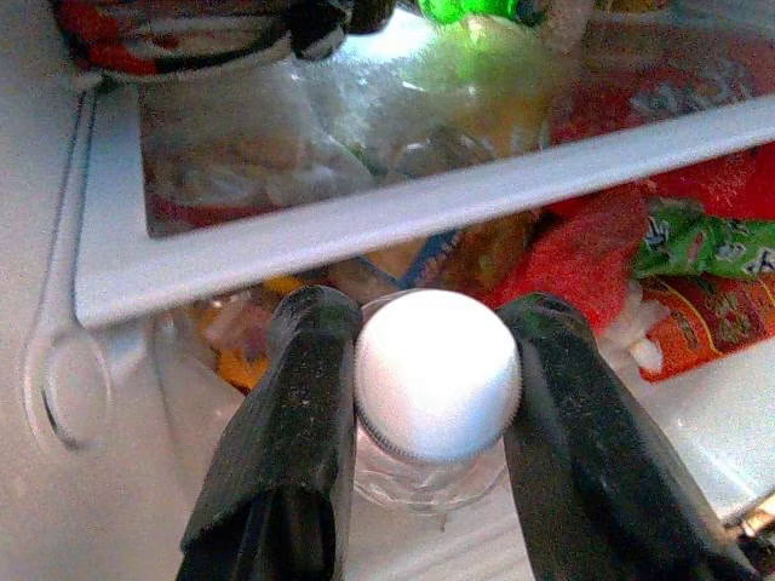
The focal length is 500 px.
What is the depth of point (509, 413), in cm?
7.8
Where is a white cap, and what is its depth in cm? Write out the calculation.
Pixel: (437, 360)
Edges: (437, 291), (437, 462)
Size in pixels = 462 − 291 = 171 px
Actual size ≈ 2.9 cm
Distance from the camera = focal length × actual size ÷ size in pixels = 500 × 2.9 ÷ 171 = 8.5 cm
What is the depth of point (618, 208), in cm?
37.5
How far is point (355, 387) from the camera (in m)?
0.080
